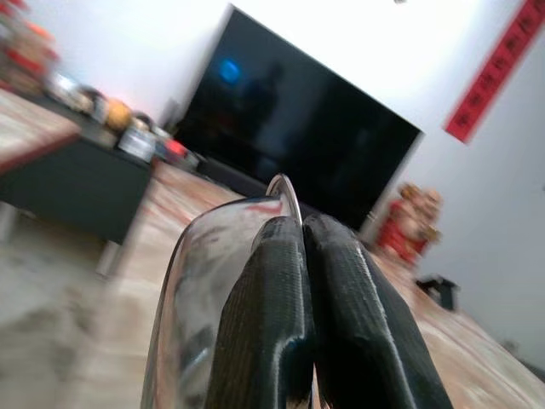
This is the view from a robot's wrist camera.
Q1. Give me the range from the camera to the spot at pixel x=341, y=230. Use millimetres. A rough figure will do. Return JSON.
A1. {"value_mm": 82}

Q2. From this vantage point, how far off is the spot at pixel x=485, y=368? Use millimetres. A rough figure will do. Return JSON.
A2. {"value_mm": 623}

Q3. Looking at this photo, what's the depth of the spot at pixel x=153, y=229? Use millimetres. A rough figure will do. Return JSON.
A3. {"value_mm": 481}

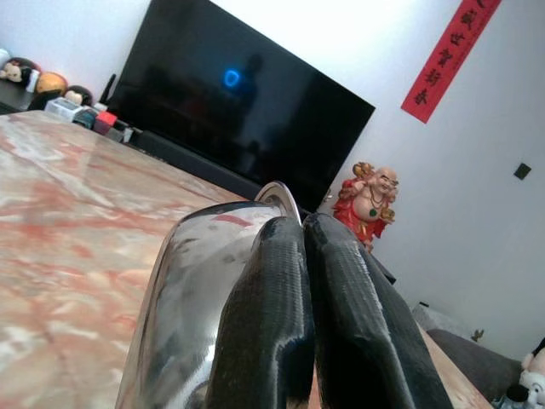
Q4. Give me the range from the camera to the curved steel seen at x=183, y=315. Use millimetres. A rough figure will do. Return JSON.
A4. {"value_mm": 103}

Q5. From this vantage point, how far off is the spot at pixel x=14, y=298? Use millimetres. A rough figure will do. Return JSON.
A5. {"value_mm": 279}

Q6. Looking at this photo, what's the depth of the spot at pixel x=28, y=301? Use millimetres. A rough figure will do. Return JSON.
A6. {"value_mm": 283}

